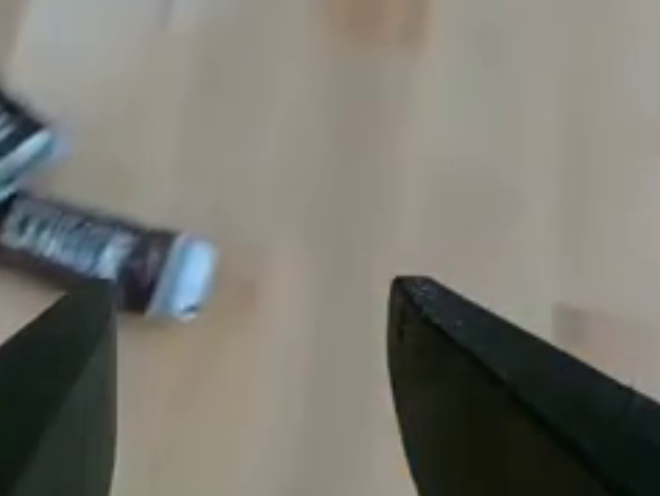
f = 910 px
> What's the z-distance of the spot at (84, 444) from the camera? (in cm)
The camera is separated from the spot at (84, 444) by 8.2 cm.
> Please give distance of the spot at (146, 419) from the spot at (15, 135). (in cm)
The direct distance between the spot at (146, 419) and the spot at (15, 135) works out to 8.6 cm.
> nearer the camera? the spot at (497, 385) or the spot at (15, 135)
Of the spot at (15, 135) and the spot at (497, 385), the one nearer the lens is the spot at (497, 385).
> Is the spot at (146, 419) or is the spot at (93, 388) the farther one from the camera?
Given the spot at (146, 419) and the spot at (93, 388), the farther one from the lens is the spot at (146, 419).
